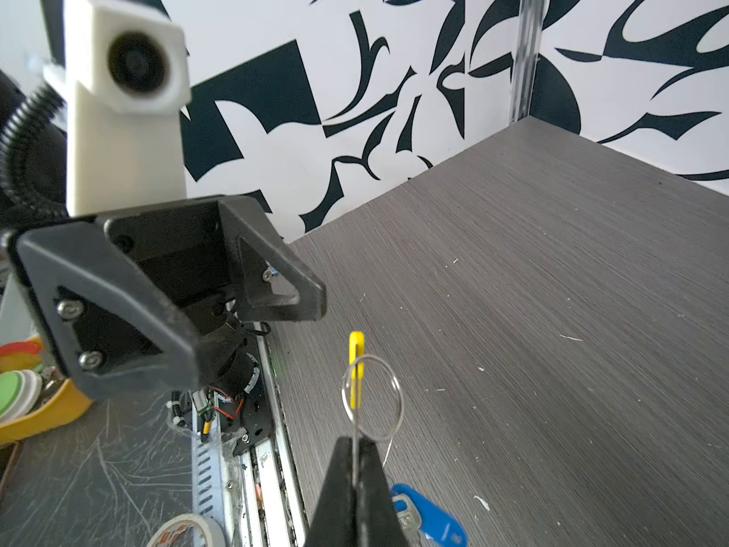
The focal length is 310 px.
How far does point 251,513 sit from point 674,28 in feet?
2.782

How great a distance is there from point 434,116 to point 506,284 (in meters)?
0.423

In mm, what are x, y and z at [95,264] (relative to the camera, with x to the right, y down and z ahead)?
(-93, -3, 103)

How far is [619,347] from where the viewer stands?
374mm

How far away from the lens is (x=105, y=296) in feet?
0.322

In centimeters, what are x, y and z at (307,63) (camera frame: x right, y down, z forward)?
(-10.1, -34.5, 53.8)

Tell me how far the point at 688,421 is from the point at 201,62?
2.457ft

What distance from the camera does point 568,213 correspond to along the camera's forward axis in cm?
52.0

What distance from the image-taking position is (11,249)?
107mm

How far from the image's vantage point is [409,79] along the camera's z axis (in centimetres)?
62.9

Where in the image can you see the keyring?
[360,424]

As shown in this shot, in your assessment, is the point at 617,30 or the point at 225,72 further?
the point at 617,30

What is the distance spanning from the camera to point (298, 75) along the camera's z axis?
54.1cm

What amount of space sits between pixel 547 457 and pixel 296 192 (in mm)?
594

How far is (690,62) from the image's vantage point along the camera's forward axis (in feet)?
1.552

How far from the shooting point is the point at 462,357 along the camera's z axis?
0.409m

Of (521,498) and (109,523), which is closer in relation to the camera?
(521,498)
